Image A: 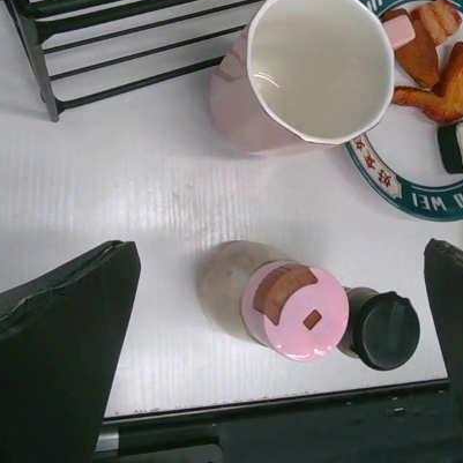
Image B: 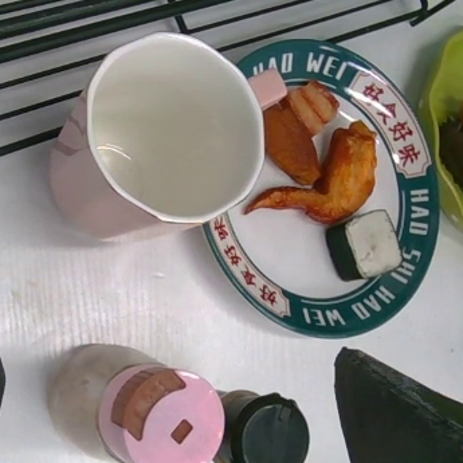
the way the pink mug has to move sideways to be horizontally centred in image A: left.
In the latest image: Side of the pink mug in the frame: left.
